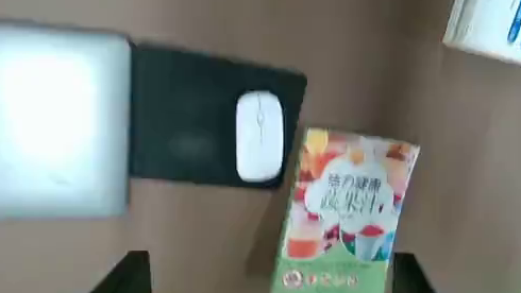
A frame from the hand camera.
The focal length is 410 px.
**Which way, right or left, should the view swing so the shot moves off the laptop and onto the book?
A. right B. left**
A. right

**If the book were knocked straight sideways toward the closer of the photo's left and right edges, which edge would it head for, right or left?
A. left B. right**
B. right

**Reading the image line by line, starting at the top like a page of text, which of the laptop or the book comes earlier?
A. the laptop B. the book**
A. the laptop

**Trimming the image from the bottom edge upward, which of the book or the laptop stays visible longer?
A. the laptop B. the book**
A. the laptop

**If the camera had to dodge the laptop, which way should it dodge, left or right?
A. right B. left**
A. right

